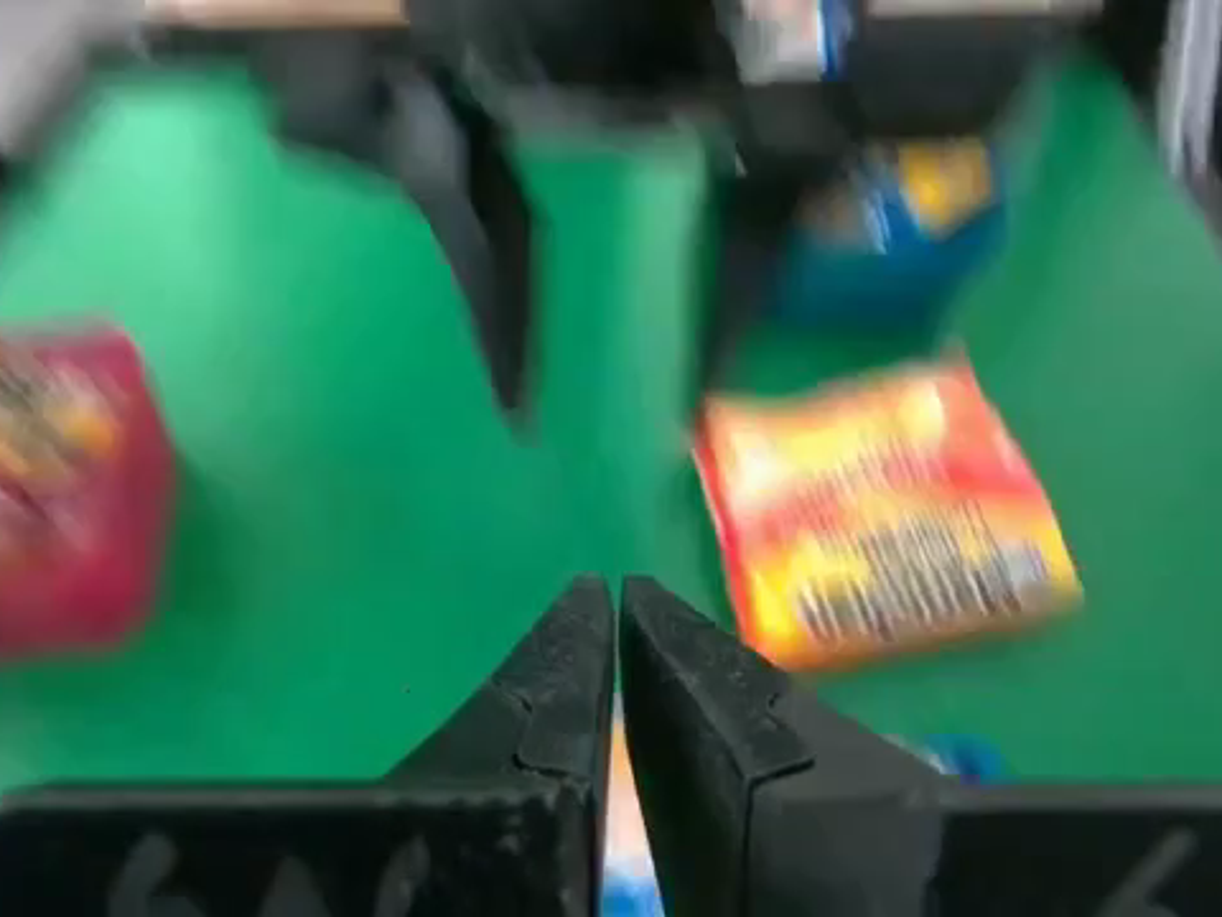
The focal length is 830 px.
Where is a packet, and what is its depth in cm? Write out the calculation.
Pixel: (892, 543)
Edge pixels: (720, 546), (1033, 476)
Size in pixels = √((1033 − 720)² + (546 − 476)²) = 321 px
Actual size ≈ 12.5 cm
Depth = focal length × actual size / size in pixels = 830 × 12.5 / 321 = 32.3 cm
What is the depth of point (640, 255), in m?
0.466
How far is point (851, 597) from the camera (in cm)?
29.9
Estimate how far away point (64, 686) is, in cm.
32.4
